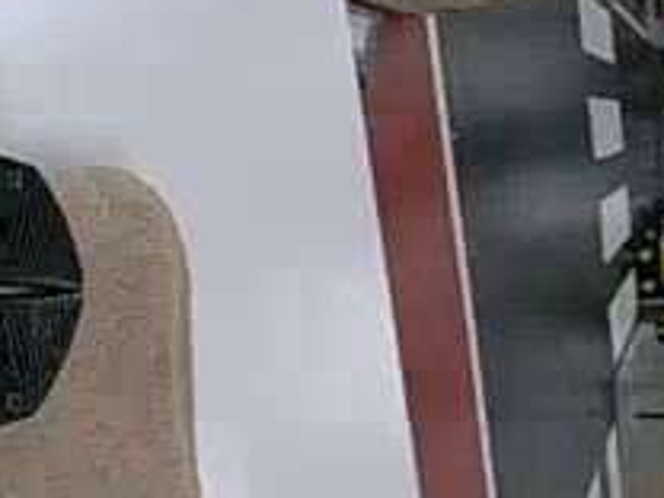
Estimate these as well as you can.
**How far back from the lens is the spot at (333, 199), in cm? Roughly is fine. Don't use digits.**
Forty-three centimetres

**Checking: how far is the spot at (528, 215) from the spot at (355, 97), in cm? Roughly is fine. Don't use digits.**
Three hundred eighty-three centimetres

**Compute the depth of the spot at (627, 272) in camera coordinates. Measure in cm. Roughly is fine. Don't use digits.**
Seven hundred forty-three centimetres

